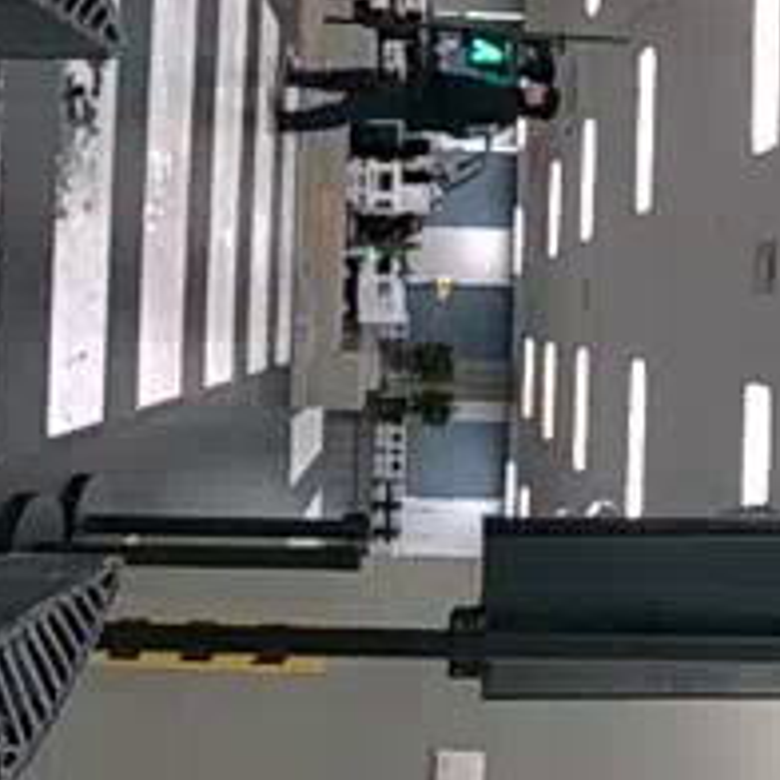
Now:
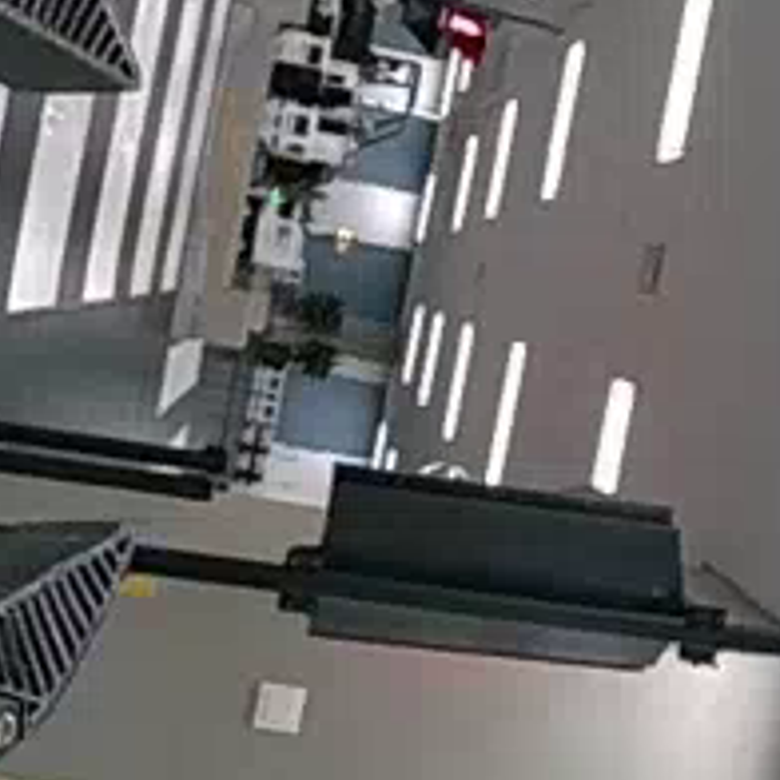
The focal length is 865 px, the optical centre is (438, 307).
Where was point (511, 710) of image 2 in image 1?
[704, 752]
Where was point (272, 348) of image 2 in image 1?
[389, 403]
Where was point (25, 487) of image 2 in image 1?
[180, 578]
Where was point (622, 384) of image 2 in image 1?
[757, 389]
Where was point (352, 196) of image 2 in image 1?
[444, 241]
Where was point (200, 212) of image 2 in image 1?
[302, 283]
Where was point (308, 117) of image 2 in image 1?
[391, 172]
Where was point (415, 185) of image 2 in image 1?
[505, 219]
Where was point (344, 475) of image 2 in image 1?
[493, 528]
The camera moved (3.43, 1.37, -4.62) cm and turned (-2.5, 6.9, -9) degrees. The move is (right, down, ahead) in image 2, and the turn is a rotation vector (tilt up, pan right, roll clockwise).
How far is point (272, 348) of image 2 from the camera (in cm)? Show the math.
Match in image 1: (389, 403)
Lens distortion: small
Corrected for the turn = (389, 403) rotated by (2.5, -6.9, 9) degrees = (272, 349)
Shift in y = 349 - 348 = 1 px, too small to triangulate
Depth ≈ 1295.7 cm
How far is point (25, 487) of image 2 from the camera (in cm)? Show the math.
Match in image 1: (180, 578)
Lens distortion: small
Corrected for the turn = (180, 578) rotated by (2.5, -6.9, 9) degrees = (27, 496)
Shift in y = 496 - 487 = 9 px, too small to triangulate
Depth ≈ 252.0 cm
